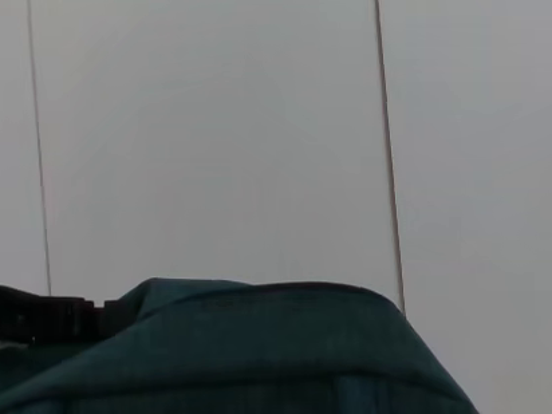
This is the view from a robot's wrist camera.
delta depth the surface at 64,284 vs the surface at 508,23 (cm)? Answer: approx. 18.4 cm
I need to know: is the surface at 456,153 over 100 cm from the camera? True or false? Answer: false
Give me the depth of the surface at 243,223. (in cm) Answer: approx. 66.5 cm
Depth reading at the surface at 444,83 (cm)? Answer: approx. 59.5 cm
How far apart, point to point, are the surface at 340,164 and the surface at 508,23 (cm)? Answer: approx. 15.1 cm
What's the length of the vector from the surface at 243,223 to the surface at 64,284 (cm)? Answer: approx. 20.5 cm
